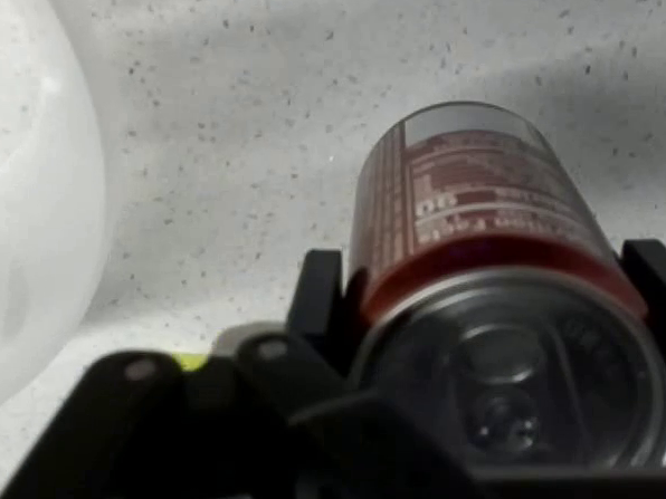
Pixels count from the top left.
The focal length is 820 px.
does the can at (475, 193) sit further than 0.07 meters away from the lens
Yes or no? yes
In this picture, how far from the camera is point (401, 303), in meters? The camera is 0.135 meters from point (401, 303).
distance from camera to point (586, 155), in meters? Maybe 0.306 meters.
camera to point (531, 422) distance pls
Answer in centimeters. The camera is 14.0 centimeters from point (531, 422).
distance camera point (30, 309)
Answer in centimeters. It's roughly 28.9 centimeters from the lens.
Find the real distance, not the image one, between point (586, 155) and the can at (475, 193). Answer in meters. That's roughly 0.170 meters.
